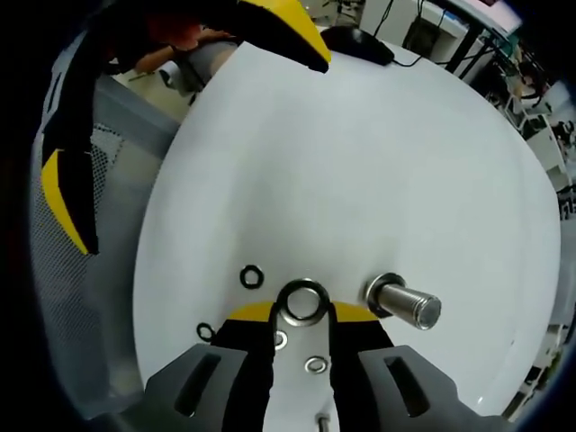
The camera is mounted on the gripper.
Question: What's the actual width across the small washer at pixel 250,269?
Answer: 1.8 cm

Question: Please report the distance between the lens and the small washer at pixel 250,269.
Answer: 13.8 cm

